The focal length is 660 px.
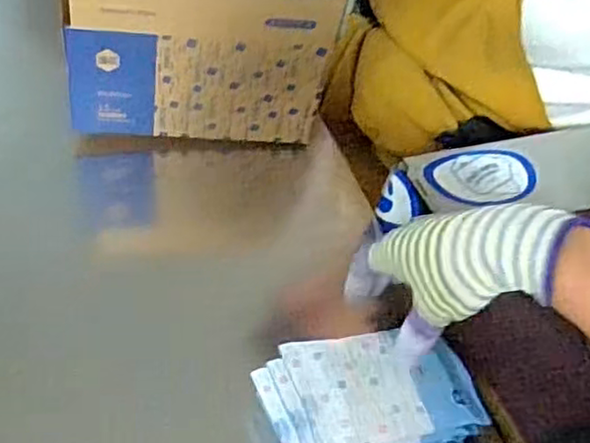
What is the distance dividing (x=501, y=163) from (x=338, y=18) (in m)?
0.19

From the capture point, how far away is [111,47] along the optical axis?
0.59m

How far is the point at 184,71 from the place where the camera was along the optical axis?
0.62 m

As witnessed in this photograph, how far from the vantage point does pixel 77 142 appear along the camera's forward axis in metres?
0.69

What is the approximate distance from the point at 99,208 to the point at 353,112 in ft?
1.06

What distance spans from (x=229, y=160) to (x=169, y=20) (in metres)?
0.18

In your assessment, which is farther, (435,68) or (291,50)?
(435,68)

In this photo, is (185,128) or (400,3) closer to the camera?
(185,128)

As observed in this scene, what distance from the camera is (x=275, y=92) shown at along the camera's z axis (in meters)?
0.65

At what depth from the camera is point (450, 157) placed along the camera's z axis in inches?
24.21

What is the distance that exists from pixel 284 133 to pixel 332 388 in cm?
31.6

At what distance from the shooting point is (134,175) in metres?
0.70

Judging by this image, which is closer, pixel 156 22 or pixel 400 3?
pixel 156 22

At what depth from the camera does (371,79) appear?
78.3 cm

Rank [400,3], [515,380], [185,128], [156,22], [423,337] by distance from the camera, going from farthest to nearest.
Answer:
[400,3] → [185,128] → [156,22] → [515,380] → [423,337]

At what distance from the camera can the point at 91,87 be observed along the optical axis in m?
0.62

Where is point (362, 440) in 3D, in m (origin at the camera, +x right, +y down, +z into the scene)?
(0.042, 0.144, 0.436)

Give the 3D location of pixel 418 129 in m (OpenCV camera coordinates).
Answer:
(0.131, -0.100, 0.753)

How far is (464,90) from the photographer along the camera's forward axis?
28.23 inches

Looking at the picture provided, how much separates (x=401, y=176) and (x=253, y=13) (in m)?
0.20

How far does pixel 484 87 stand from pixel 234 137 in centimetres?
25.8

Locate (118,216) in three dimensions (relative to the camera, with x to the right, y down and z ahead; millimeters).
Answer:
(-200, -6, 722)

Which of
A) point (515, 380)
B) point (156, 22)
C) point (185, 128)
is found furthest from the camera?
point (185, 128)
